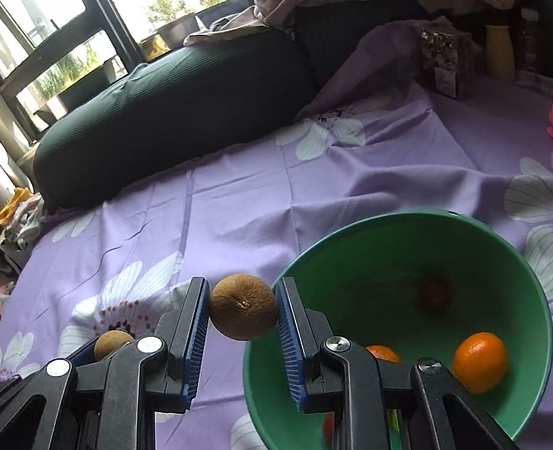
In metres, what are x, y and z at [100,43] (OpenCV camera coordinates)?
(-0.714, -0.751, 0.969)

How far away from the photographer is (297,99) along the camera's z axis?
0.563 meters

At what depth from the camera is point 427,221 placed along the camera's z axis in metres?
0.219

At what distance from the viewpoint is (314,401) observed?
0.223 ft

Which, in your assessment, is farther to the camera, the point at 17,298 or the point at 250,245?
the point at 17,298

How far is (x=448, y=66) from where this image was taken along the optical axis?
1.343ft

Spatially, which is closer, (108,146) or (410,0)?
(410,0)

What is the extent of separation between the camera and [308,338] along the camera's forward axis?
0.273 feet

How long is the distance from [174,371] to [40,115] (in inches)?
65.04

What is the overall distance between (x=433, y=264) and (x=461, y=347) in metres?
0.076

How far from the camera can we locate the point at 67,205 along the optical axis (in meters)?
0.649

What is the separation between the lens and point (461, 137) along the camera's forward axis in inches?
14.69

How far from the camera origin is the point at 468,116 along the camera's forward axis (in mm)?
400

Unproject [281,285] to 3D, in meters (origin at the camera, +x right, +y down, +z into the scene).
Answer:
(0.002, 0.022, 0.111)

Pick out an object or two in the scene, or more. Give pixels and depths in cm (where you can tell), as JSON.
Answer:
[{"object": "rough brown fruit", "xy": [243, 306], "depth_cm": 10.4}, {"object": "green bowl", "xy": [539, 295]}]

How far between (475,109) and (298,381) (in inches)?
20.09

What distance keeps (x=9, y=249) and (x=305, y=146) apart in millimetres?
827

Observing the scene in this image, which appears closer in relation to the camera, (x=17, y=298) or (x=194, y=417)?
(x=194, y=417)
